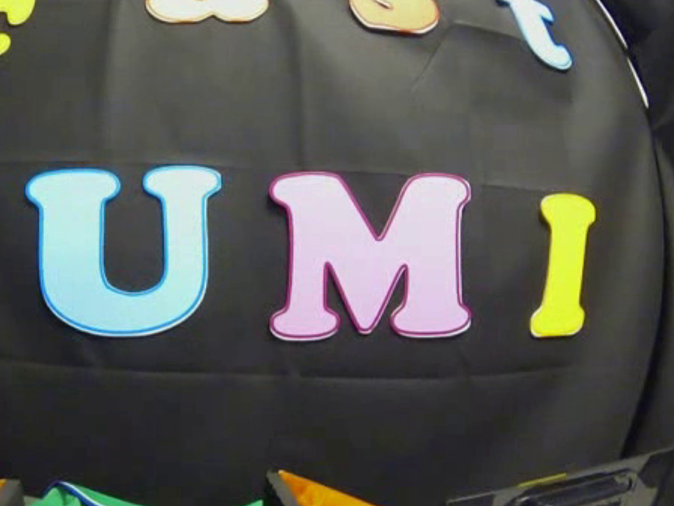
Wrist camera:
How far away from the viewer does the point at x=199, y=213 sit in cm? 75.4
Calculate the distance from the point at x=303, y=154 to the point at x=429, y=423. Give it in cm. 59.9
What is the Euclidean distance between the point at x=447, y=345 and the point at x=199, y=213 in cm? 51.8
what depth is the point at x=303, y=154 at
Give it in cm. 80.3
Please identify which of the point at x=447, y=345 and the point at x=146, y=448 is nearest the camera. point at x=146, y=448
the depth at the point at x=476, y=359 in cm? 88.5
